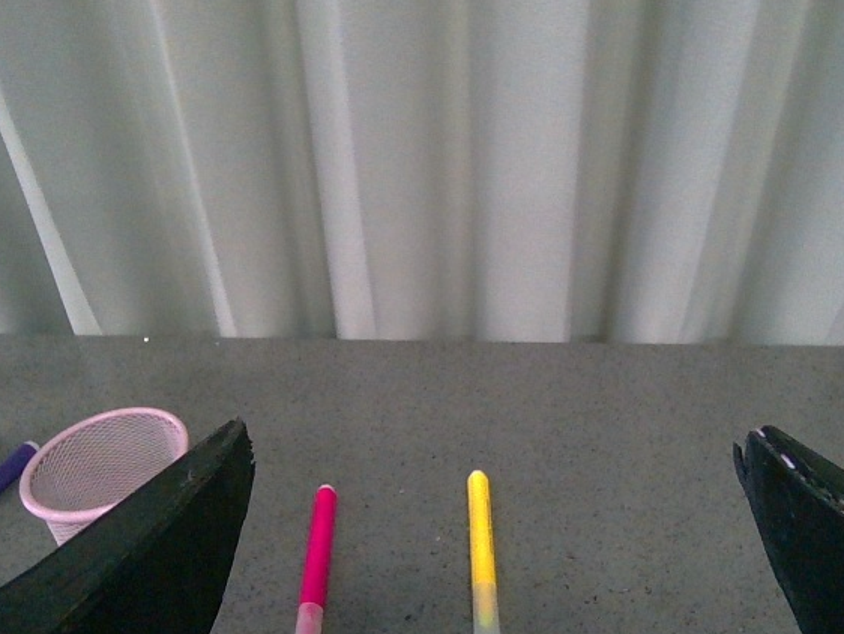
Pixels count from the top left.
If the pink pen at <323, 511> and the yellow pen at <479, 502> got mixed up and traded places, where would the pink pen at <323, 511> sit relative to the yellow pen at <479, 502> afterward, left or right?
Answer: Right.
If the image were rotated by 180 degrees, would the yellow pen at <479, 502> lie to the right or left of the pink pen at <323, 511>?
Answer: Left.
